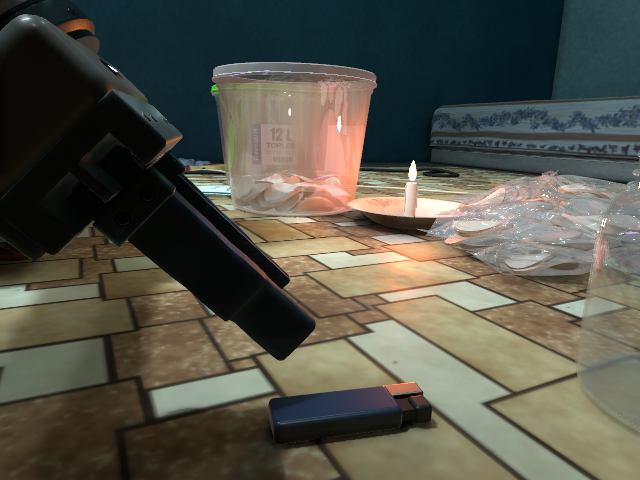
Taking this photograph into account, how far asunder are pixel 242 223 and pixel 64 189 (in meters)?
0.575

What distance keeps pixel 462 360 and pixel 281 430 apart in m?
0.142

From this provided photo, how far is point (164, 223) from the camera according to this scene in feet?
0.498

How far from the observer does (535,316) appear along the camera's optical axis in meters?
0.380

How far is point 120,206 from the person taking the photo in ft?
0.479

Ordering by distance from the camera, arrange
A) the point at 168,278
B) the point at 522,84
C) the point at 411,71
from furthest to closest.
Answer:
the point at 522,84 > the point at 411,71 > the point at 168,278

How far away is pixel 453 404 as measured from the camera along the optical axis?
25.2 centimetres

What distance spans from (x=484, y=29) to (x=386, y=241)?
2.309 m

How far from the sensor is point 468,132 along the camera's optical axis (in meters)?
2.187

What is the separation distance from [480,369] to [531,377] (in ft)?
0.097

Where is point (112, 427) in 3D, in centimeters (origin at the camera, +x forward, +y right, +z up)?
(22.4, -10.0, -9.1)

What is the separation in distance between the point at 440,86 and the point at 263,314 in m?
2.496

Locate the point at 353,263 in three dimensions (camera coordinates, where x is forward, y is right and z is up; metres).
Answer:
(0.519, 0.038, -0.026)

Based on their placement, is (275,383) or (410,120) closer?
(275,383)

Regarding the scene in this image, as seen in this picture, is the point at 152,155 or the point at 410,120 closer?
the point at 152,155

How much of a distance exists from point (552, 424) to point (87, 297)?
355mm

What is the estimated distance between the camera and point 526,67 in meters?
2.681

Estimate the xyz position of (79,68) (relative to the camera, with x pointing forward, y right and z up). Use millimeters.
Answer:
(122, -63, 45)

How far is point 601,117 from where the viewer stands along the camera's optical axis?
64.11 inches

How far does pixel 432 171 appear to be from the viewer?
175.8 cm

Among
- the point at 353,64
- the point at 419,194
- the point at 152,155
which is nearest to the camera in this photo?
the point at 152,155

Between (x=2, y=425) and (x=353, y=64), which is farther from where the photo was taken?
(x=353, y=64)

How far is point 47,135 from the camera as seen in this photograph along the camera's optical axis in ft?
0.405
